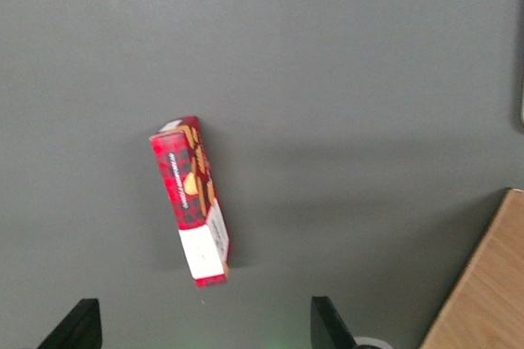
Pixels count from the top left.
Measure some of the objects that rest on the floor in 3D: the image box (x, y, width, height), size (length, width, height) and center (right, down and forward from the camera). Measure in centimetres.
1. red cookie box: [150, 116, 79, 171], [21.2, 4.9, 10.2], [-8.7, 2.9, 48.3] cm

